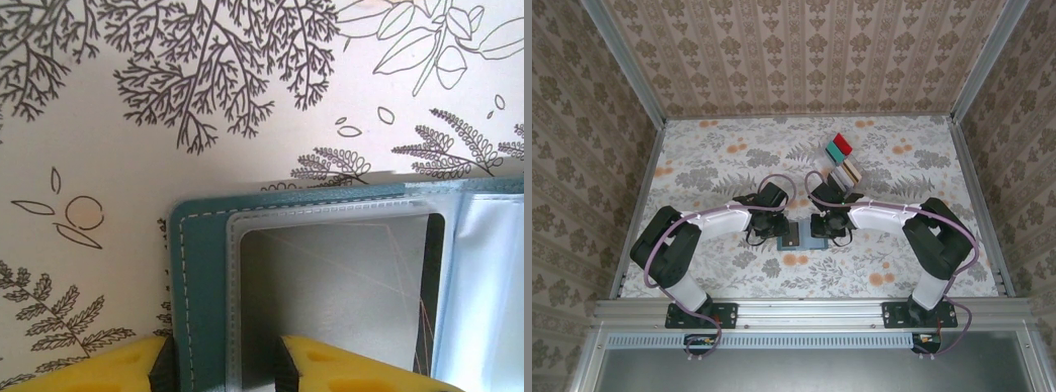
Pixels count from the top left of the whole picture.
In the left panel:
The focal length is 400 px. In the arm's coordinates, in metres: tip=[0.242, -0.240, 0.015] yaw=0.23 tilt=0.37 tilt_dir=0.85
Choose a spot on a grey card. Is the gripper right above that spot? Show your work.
Grey card: at (335, 280)
Spot straight below the gripper: (221, 348)
Offset right in the picture: about 0.030 m
Offset up in the picture: about 0.014 m
Picture right, in the arm's axes = (cos(yaw), sin(yaw)) = (cos(0.23), sin(0.23)) = (0.974, 0.228)
Picture up, in the arm's axes = (-sin(yaw), cos(yaw)) = (-0.228, 0.974)
Move = offset right * picture right + offset up * picture up = 0.030 * (0.974, 0.228) + 0.014 * (-0.228, 0.974) = (0.026, 0.020) m
New position = tip + move = (0.242, -0.240) + (0.026, 0.020) = (0.268, -0.220) m
Length of the move = sqrt(0.026^2 + 0.020^2) = 0.033 m
Lined up (within 0.02 m)? 0.033 >= 0.02, so no
